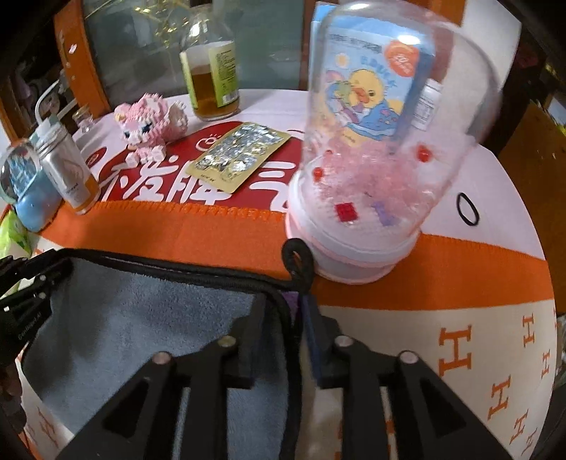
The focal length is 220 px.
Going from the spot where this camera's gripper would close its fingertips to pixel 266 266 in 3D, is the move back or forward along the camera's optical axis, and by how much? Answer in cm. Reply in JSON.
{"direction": "forward", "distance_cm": 3.4}

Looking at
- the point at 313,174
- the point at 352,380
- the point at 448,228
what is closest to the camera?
the point at 352,380

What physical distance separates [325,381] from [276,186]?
6.95 inches

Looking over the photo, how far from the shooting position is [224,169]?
0.689 ft

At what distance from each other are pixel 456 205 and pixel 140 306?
1.142 feet

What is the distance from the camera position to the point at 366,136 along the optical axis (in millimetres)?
82

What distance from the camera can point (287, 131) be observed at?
254 millimetres

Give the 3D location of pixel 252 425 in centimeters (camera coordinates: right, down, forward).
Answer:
(-1.9, 11.2, 9.7)

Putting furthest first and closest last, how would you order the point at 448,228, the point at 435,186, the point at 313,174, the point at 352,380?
the point at 448,228, the point at 313,174, the point at 435,186, the point at 352,380

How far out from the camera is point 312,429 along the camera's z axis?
4.18 inches

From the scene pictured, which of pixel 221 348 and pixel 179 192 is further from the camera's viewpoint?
pixel 179 192

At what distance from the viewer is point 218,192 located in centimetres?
20.2

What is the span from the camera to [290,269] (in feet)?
0.480

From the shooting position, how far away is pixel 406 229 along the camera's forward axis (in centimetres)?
12.4

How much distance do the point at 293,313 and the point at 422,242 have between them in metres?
0.140

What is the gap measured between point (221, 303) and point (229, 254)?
0.046 m

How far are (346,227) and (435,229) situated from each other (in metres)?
0.133

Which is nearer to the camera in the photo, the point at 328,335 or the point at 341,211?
the point at 328,335

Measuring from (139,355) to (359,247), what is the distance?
17.1 centimetres

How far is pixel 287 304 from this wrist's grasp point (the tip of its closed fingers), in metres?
0.004

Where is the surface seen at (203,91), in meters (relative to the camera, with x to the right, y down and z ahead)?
(-0.106, -0.202, 0.222)

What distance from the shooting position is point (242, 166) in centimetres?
21.2

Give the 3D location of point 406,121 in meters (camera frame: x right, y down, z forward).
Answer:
(0.049, -0.049, 0.066)

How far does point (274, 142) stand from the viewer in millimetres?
233

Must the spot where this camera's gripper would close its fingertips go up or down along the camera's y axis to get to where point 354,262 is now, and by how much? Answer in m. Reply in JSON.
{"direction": "up", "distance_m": 0.025}

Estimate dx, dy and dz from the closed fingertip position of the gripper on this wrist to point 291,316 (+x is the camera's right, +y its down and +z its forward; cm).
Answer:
(0.4, 0.9, 0.1)

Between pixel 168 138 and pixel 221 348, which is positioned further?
pixel 168 138
